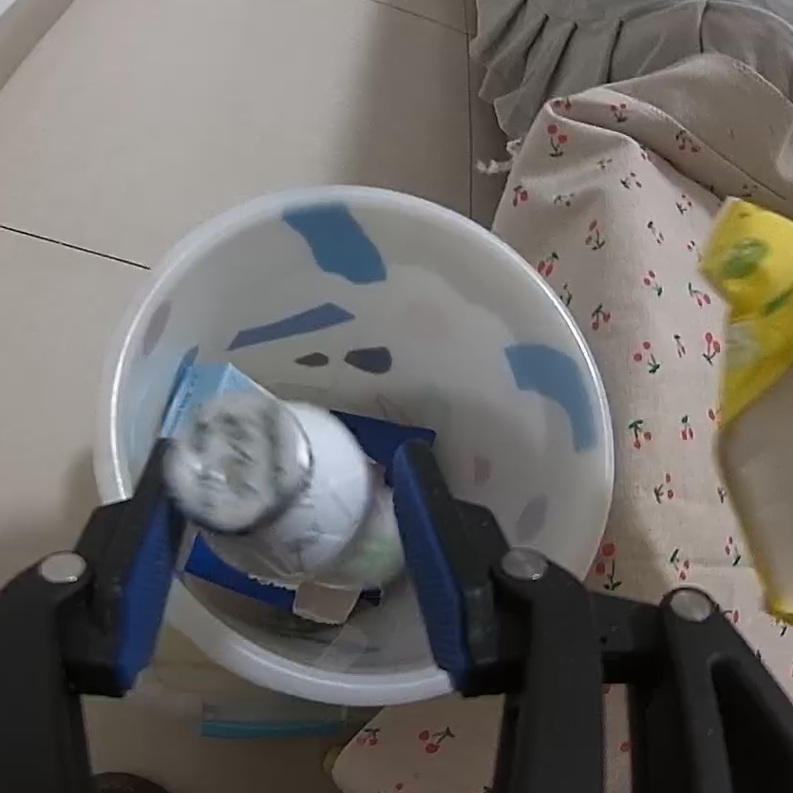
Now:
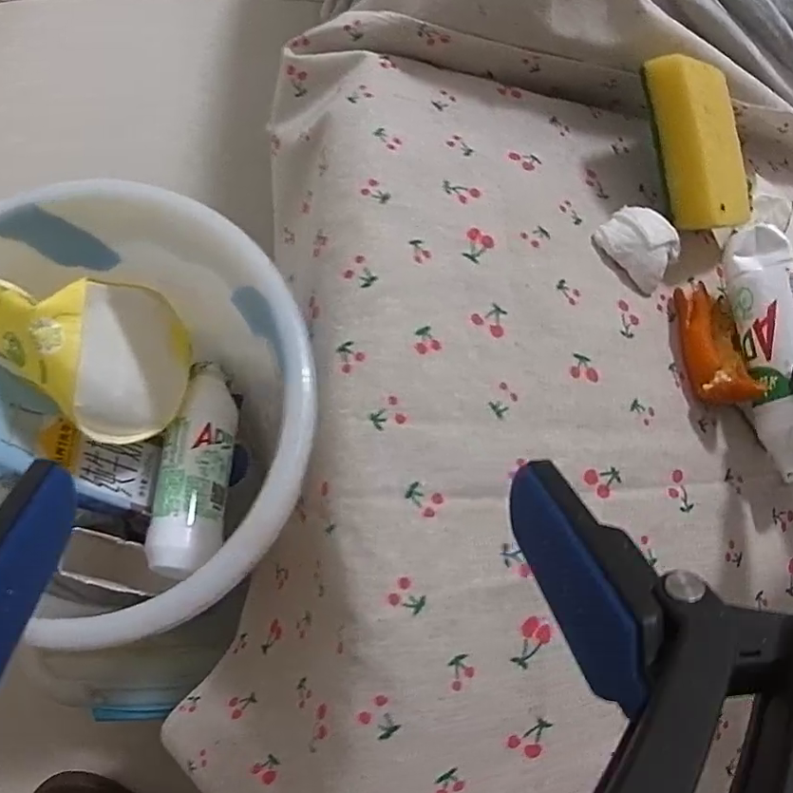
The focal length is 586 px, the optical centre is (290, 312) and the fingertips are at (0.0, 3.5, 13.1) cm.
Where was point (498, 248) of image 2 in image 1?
[723, 354]
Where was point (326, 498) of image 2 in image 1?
[611, 557]
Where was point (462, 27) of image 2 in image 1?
[712, 143]
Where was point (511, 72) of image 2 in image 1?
[728, 190]
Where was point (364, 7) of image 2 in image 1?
[625, 91]
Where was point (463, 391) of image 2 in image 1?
[704, 476]
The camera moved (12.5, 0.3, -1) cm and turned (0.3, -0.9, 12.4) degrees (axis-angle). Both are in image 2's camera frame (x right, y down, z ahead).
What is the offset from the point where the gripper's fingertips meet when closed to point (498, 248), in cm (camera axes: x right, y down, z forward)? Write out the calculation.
Same point in image 1: (723, 354)
Lens distortion: too large to triangulate
Depth by eye ≈ 23.2 cm
Right of the camera ≈ 8.6 cm
Down from the camera ≈ -2.7 cm
From the fingertips = (right, down, depth) - fingertips = (8.6, -2.7, 23.2) - (0.0, 3.5, 13.1) = (8.6, -6.2, 10.1) cm
If I closed now, would that point be between the fingertips? no
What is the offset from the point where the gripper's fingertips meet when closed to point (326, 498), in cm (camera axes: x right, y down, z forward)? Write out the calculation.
Same point in image 1: (611, 557)
Lens distortion: too large to triangulate
Depth by eye ≈ 18.3 cm
Right of the camera ≈ 1.1 cm
Down from the camera ≈ 6.0 cm
From the fingertips = (right, down, depth) - fingertips = (1.1, 6.0, 18.3) - (0.0, 3.5, 13.1) = (1.1, 2.5, 5.2) cm
If I closed now, would that point be between the fingertips? no
